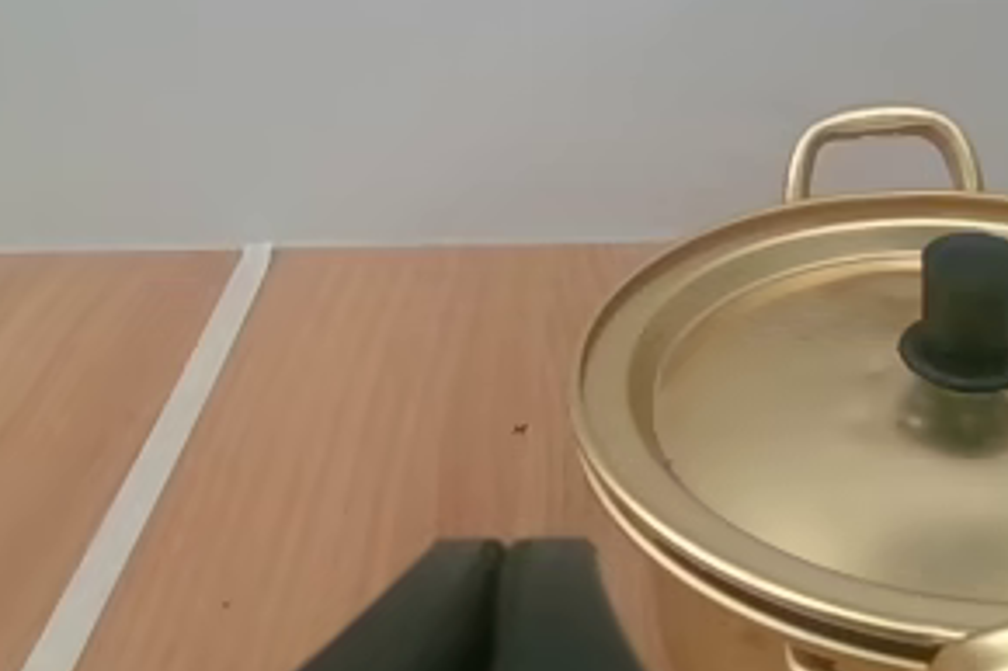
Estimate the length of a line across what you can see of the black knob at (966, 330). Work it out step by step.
Real span ≈ 3.2 cm
Opposite edges: (964, 391), (970, 235)
Apparent span = √((970 - 964)² + (391 - 235)²) = 156 px
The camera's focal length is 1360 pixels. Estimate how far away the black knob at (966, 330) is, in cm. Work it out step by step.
Distance = focal length · real span / apparent span = 1360 · 3.2 / 156 = 27.9 cm
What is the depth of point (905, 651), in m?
0.219
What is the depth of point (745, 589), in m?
0.235
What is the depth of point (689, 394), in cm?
29.4
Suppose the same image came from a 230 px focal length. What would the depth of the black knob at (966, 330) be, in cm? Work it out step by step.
Distance = focal length · real span / apparent span = 230 · 3.2 / 156 = 4.7 cm
